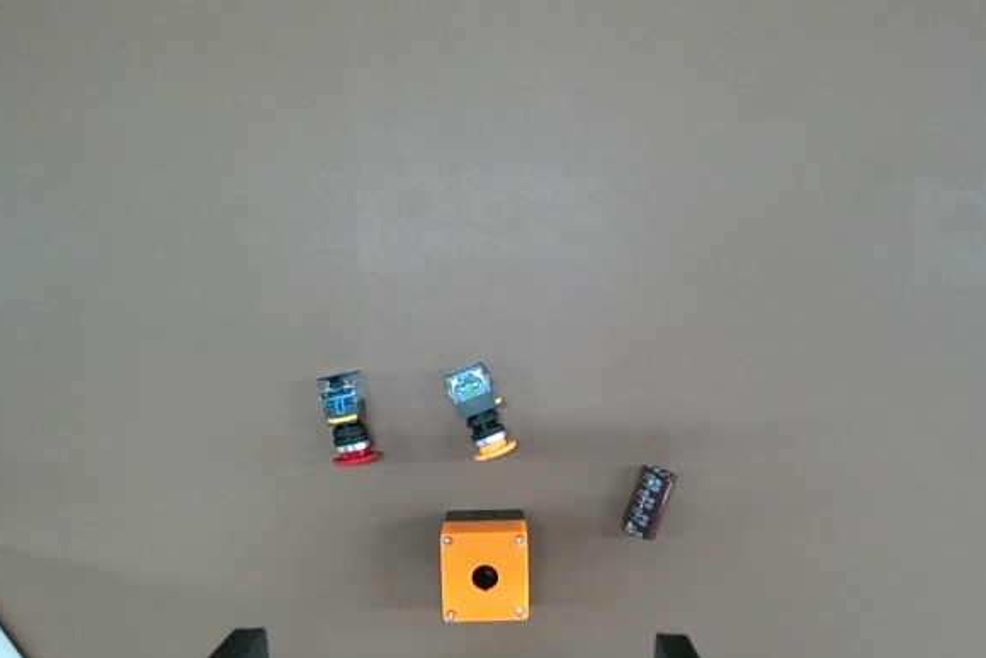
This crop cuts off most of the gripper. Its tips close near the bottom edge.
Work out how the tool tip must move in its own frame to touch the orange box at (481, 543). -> left: 1.0 cm, down: 9.3 cm and forward: 37.1 cm
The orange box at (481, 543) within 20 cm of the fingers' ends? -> nope
